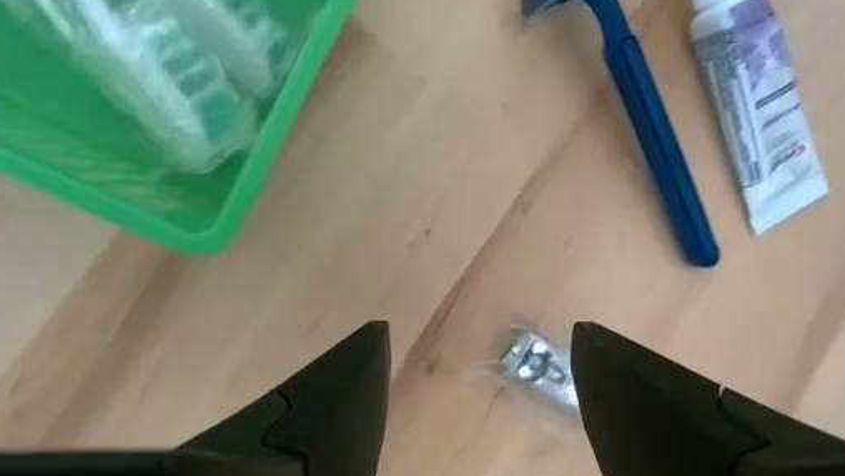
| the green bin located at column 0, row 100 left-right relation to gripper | left |
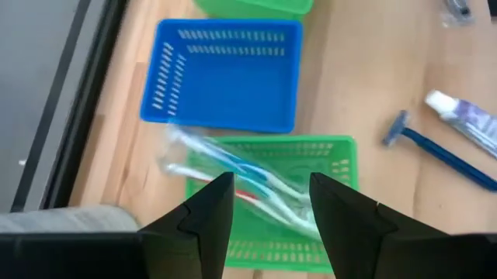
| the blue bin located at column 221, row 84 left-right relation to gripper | left |
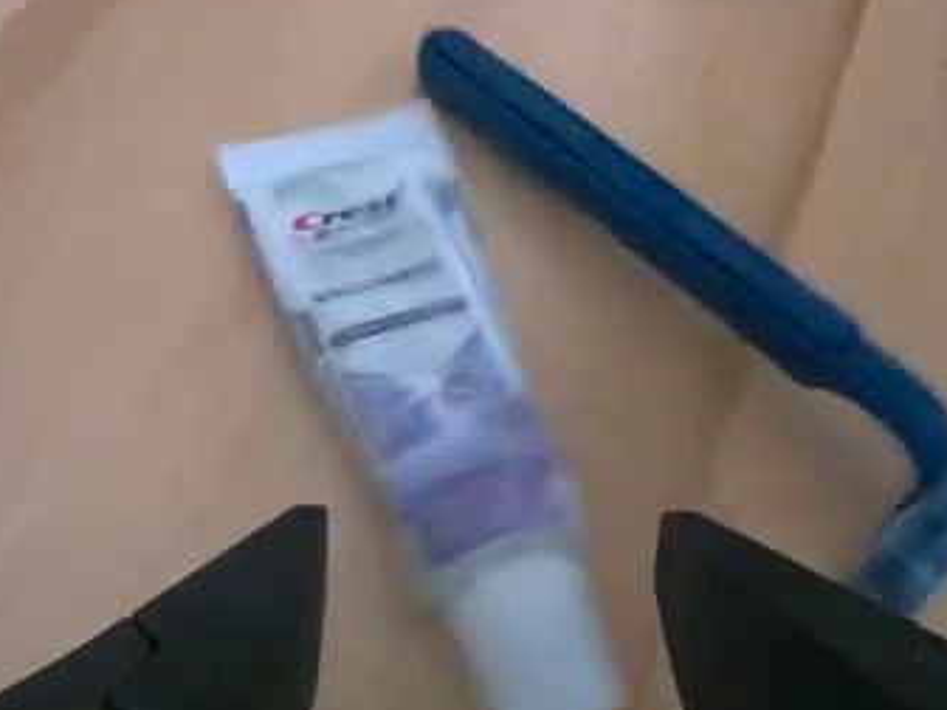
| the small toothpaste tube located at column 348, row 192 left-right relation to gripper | left |
